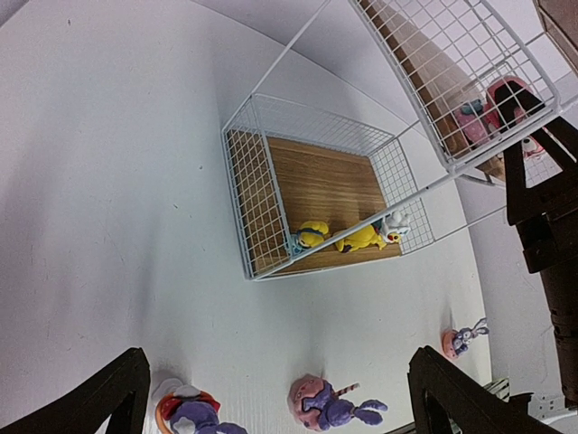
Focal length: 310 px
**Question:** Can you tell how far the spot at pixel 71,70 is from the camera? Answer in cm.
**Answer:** 29.3 cm.

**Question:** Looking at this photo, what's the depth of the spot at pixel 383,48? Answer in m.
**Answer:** 0.189 m.

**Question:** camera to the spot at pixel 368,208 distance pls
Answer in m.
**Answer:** 0.487 m.

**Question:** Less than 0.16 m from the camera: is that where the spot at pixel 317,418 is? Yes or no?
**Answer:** No.

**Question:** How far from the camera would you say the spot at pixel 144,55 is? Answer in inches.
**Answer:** 14.4 in.

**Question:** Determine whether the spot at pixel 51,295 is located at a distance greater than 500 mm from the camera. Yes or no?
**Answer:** No.

